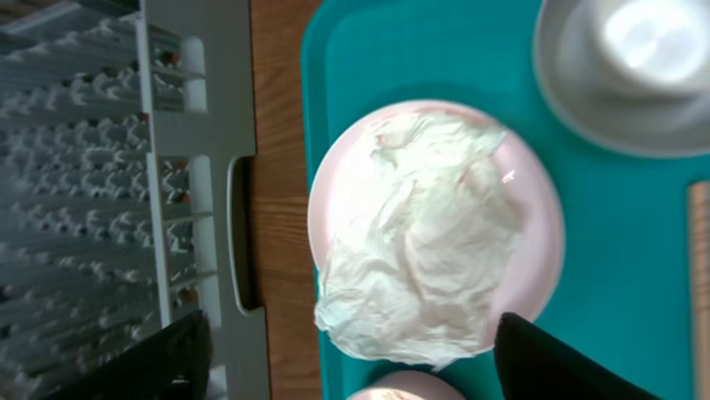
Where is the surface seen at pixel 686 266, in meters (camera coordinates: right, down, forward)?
(0.194, 0.039, 0.207)

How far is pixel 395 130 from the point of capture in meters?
0.267

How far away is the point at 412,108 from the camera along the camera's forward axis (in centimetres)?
25.6

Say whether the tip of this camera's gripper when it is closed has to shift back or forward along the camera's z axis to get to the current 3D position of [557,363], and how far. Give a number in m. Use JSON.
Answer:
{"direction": "back", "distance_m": 0.028}

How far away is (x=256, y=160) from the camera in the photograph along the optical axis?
352 mm

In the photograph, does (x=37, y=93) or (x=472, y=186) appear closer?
(x=472, y=186)

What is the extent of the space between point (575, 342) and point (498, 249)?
3.08 inches

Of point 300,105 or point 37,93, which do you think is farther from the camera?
point 37,93

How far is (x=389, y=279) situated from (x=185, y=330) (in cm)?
20.7

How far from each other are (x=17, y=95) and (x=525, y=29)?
0.654 m

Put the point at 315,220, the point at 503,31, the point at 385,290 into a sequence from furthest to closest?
the point at 315,220 > the point at 385,290 > the point at 503,31

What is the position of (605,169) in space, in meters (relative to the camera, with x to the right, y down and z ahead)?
(0.156, -0.018, 0.220)

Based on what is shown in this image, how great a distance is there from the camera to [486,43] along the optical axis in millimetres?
243

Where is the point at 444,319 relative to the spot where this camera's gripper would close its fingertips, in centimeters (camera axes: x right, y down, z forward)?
(6.8, 5.4, 16.9)

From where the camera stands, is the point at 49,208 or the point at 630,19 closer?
the point at 630,19

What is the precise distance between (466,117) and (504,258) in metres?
0.101

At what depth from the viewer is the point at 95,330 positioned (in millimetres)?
491

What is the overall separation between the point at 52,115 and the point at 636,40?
63.2 centimetres

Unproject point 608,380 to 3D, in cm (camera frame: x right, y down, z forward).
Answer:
(4.3, 3.1, 6.0)

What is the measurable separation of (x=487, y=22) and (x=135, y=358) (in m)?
0.265

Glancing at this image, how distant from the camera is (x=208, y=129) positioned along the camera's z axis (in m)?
0.311

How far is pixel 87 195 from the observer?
469mm

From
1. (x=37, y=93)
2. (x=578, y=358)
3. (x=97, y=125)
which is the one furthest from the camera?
(x=37, y=93)

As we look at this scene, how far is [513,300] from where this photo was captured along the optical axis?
24.6 cm

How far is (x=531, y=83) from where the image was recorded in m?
0.234

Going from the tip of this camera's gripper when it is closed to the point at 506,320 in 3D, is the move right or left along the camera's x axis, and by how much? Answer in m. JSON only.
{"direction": "right", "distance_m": 0.038}

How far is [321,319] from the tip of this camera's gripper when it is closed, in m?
0.210
